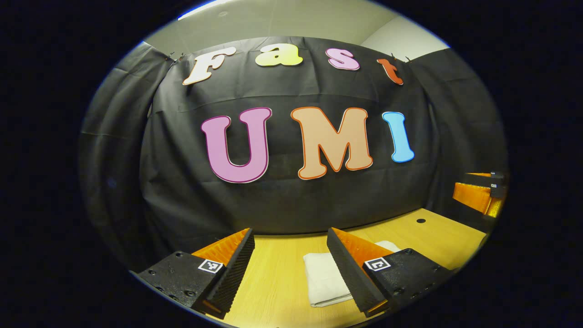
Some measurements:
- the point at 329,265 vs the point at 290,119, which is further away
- the point at 290,119
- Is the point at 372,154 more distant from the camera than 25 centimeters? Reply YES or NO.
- YES
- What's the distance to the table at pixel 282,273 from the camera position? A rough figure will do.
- 36 centimeters
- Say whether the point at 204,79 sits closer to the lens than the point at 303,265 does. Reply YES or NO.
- NO
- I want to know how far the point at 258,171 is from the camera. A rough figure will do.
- 55 centimeters
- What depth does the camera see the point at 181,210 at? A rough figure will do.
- 55 centimeters
